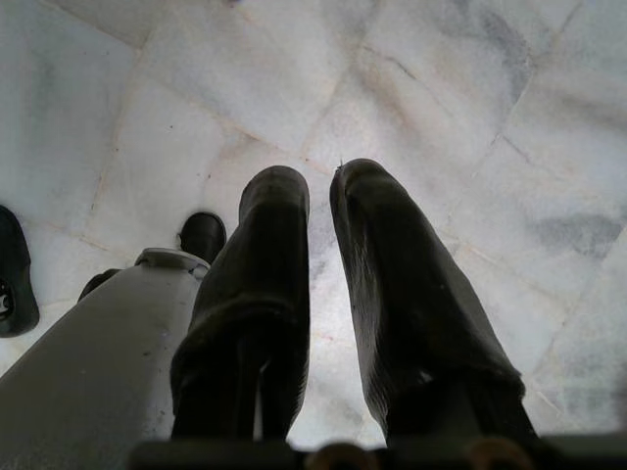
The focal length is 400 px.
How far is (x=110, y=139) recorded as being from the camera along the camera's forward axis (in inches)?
23.96

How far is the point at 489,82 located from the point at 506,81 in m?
0.032

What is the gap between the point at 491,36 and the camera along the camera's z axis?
0.689m

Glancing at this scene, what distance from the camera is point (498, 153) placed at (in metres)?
0.708

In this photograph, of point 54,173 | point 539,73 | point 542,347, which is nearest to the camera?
point 54,173

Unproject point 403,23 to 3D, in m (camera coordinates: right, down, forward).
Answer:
(0.150, -0.344, 0.664)

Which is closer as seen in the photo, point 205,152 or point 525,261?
point 205,152

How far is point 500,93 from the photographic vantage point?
0.693 m

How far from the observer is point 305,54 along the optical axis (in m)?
0.647

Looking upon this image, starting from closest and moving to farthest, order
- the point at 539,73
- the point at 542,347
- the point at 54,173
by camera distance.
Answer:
1. the point at 54,173
2. the point at 539,73
3. the point at 542,347

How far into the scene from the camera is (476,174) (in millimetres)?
707

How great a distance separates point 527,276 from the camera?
75.9 centimetres

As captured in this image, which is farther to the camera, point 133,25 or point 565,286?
point 565,286

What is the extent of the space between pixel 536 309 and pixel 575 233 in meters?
0.164

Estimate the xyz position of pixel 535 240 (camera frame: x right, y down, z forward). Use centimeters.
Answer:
(41.9, 2.1, 74.8)

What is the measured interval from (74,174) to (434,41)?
24.50 inches

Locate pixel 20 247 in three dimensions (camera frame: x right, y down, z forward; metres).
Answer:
(-0.446, 0.028, 0.601)

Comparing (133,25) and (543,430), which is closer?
(133,25)

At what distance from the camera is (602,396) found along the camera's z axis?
82.5 centimetres

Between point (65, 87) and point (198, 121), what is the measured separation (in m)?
0.204

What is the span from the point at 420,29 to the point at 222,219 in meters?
0.460

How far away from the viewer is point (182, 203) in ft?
2.080

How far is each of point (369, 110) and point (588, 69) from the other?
0.417m
